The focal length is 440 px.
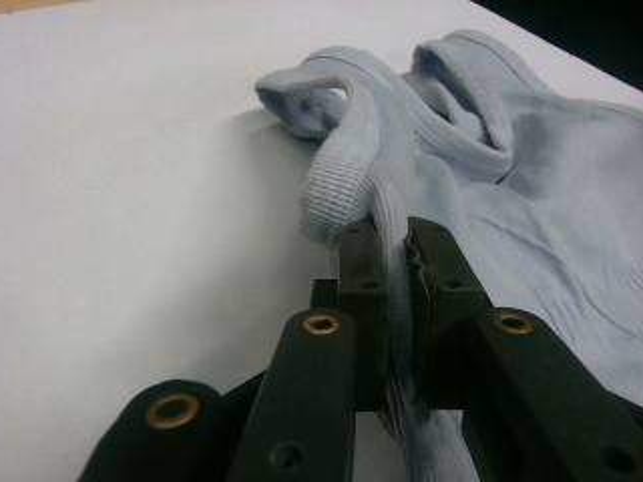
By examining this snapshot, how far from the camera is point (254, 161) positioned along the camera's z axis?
0.250 meters

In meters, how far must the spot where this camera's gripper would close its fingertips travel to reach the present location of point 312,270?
0.098

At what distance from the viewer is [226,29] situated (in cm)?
34.1

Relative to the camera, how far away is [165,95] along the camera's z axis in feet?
0.907

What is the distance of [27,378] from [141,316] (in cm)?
4.2

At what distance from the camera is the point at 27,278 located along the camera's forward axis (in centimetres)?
18.5

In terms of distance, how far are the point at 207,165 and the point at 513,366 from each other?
21.0 cm

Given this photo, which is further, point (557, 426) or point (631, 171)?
point (631, 171)

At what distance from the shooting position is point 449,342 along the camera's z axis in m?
0.079

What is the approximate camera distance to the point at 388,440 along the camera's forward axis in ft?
0.535

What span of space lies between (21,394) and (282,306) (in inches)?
3.83

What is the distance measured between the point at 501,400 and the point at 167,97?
0.888 feet

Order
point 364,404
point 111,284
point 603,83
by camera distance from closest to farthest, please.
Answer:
point 364,404
point 111,284
point 603,83

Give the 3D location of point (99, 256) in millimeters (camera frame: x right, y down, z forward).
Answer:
(-97, 7, 197)

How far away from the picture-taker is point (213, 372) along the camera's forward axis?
0.560 feet

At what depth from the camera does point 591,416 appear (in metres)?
0.051

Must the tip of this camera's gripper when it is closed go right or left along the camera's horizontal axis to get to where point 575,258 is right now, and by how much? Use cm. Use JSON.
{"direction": "right", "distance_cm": 10.8}

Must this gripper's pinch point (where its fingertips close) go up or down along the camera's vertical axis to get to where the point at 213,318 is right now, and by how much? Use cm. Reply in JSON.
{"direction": "down", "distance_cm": 2.5}

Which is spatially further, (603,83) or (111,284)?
(603,83)

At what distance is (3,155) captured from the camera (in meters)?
0.226

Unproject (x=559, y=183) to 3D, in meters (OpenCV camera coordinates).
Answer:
(0.124, -0.030, 0.219)

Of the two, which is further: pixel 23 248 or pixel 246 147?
pixel 246 147

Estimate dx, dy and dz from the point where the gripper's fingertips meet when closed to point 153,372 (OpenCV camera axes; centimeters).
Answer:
(-8.0, 4.2, 5.5)

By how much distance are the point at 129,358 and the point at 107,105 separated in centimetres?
16.2

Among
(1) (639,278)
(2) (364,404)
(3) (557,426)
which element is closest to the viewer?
(3) (557,426)

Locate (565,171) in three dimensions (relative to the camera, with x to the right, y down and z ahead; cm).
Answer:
(12.9, -3.7, 22.2)

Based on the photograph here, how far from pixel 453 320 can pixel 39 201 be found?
20.7 cm
